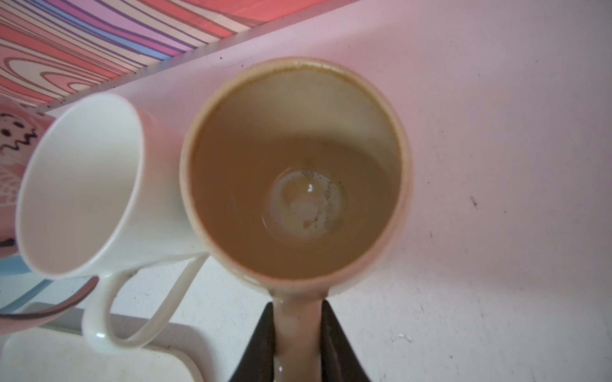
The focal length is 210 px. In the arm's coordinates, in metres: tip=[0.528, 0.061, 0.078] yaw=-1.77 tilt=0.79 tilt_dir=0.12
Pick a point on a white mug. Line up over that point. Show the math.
White mug: pixel (83, 185)
Spot straight below the gripper: (290, 312)
Error right in the picture ≈ -0.121 m
Error up in the picture ≈ 0.059 m
Picture right, in the arm's axes = (cos(yaw), sin(yaw)) = (cos(-1.77), sin(-1.77)) = (-0.198, -0.980)
Picture up, in the arm's axes = (-sin(yaw), cos(yaw)) = (0.980, -0.198)
Move = error right × picture right + error up × picture up = -0.121 × (-0.198, -0.980) + 0.059 × (0.980, -0.198) = (0.082, 0.107) m
New position = tip + move = (0.528, 0.061) + (0.082, 0.107) = (0.610, 0.168) m
Distance to move = √(0.082² + 0.107²) = 0.135 m
Lined up to begin with (within 0.02 m)? 0.135 ≥ 0.02, so no
